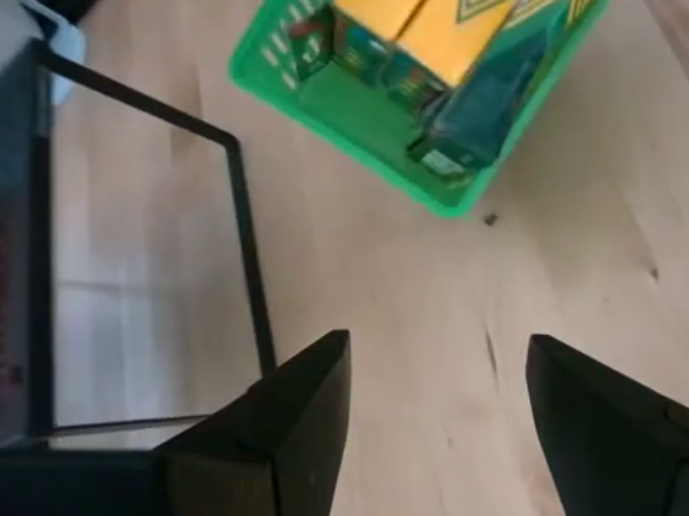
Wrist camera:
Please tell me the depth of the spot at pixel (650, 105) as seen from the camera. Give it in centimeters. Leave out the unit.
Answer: 23.3
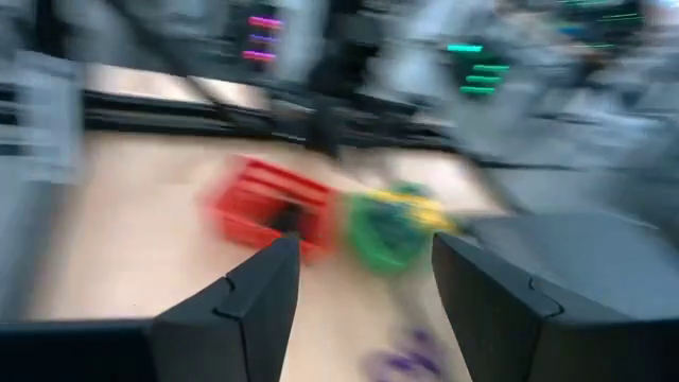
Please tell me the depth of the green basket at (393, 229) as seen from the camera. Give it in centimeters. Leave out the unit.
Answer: 45.4
